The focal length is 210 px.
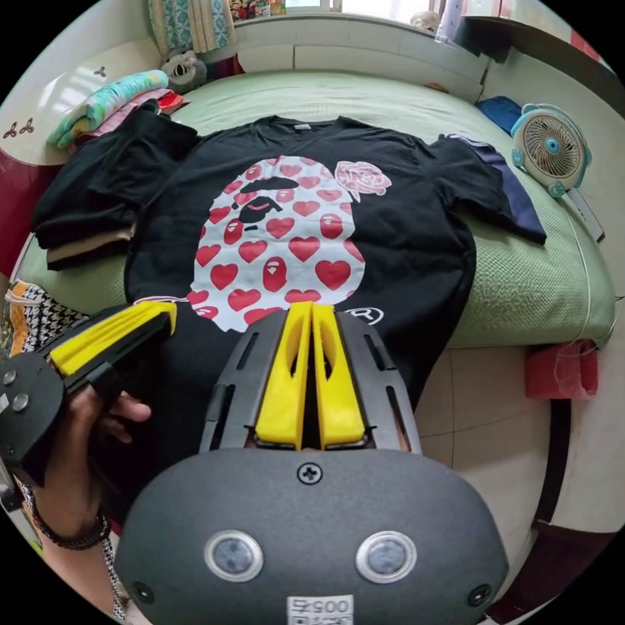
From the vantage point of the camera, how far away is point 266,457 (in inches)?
1.89

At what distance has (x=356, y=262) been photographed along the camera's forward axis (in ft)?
0.85

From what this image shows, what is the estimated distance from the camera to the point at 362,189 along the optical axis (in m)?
0.31

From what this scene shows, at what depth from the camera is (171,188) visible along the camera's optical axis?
1.066 feet

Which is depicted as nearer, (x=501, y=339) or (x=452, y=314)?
(x=452, y=314)

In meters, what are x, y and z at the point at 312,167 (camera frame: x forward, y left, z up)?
(0.338, 0.001, 0.266)

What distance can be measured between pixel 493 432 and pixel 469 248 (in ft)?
2.68

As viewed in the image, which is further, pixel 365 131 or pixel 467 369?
pixel 467 369

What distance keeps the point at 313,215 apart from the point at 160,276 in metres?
0.25

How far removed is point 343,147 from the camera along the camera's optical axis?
360 mm

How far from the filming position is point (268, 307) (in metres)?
0.25

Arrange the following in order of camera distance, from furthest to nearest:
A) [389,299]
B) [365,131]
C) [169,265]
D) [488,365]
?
1. [488,365]
2. [365,131]
3. [169,265]
4. [389,299]

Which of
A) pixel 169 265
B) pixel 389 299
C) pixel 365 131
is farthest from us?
pixel 365 131

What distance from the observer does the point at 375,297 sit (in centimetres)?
24.3

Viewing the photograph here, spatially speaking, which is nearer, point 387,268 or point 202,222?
point 387,268

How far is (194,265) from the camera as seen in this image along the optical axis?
280 mm

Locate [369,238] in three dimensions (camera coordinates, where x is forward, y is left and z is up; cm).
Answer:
(26.8, -7.6, 9.9)

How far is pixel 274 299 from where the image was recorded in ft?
0.83

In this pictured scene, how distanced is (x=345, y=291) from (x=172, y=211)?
340 mm

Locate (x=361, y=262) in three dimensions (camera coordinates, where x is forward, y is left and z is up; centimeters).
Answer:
(25.8, -6.1, 6.4)

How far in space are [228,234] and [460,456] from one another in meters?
0.95

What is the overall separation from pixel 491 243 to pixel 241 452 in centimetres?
41.0

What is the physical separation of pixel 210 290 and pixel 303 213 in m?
0.17
